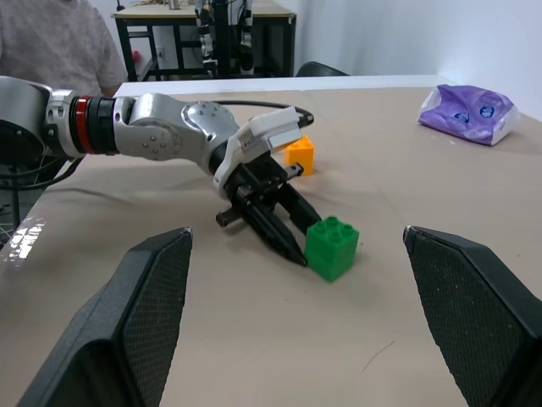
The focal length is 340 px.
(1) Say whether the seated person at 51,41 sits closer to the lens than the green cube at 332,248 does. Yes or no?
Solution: no
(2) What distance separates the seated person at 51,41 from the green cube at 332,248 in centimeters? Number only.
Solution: 100.4
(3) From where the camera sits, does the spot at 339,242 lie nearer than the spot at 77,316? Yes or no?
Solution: no
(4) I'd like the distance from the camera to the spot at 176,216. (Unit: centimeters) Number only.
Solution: 34.2
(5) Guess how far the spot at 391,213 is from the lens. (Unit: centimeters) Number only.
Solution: 35.4
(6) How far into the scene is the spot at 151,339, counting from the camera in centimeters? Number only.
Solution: 6.9
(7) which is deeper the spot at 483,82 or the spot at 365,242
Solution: spot at 483,82
